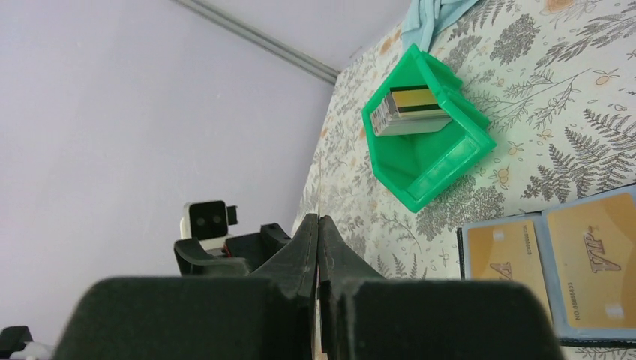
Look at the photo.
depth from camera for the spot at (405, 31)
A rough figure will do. about 0.54 m
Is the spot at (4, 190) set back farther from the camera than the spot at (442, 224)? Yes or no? yes
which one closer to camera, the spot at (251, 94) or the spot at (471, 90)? the spot at (471, 90)
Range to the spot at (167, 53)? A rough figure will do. about 0.77 m
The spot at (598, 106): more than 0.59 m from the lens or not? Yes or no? no
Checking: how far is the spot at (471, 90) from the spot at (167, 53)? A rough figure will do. about 0.69 m
